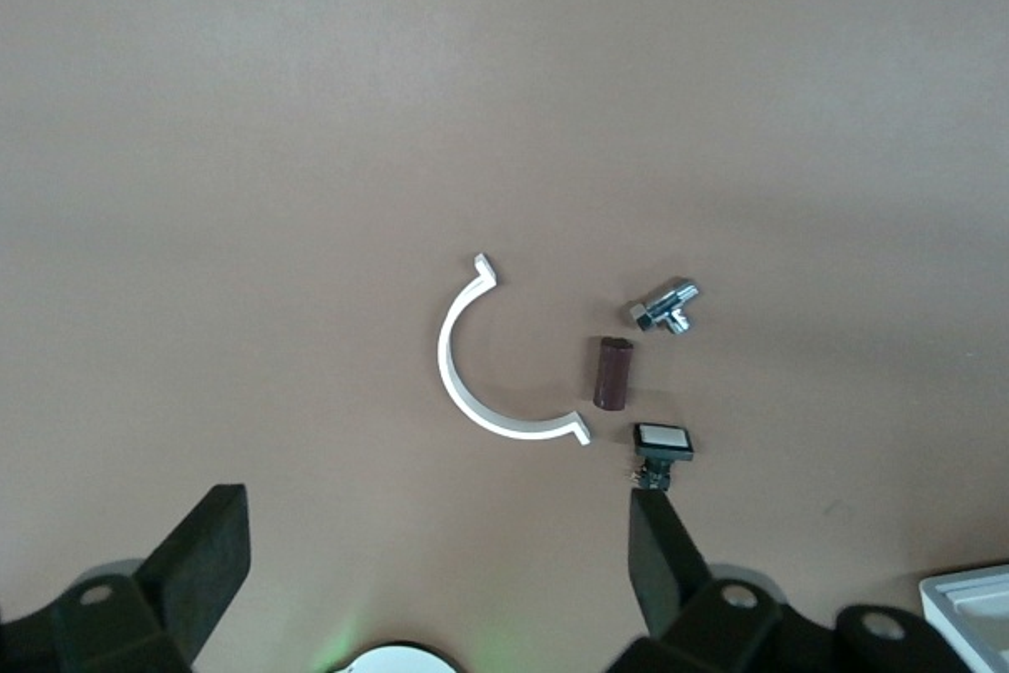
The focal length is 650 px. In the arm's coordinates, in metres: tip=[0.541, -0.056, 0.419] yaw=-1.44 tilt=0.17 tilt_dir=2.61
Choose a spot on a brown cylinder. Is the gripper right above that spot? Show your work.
Brown cylinder: pixel (613, 368)
Going straight down, the gripper lands at: (517, 244)
Offset right in the image ≈ 0.085 m
Offset up in the image ≈ -0.107 m
Image right, in the arm's axes = (cos(yaw), sin(yaw)) = (cos(-1.44), sin(-1.44)) = (0.130, -0.991)
Image up, in the arm's axes = (-sin(yaw), cos(yaw)) = (0.991, 0.130)
Move = offset right × image right + offset up × image up = 0.085 × (0.130, -0.991) + (-0.107) × (0.991, 0.130) = (-0.095, -0.098) m
Target = tip + move = (0.541, -0.056) + (-0.095, -0.098) = (0.446, -0.154) m
Length of the move = √((-0.095)² + (-0.098)²) = 0.136 m
Lined up (within 0.02 m)? 0.136 ≥ 0.02, so no
